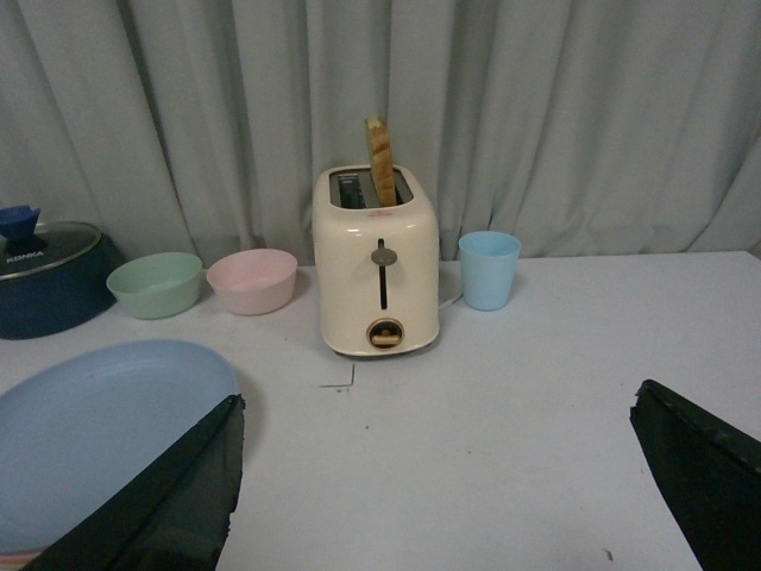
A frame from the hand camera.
Prompt: does the tool need to go right to center on the blue plate near x=107, y=430
Yes or no?
Response: No.

Prompt: Which way in the onboard image, up or down, gets the tool pointing at the blue plate near x=107, y=430?
Response: down

Prompt: how far do I still have to push forward to be even with the blue plate near x=107, y=430
(in millimeters)
Response: 238

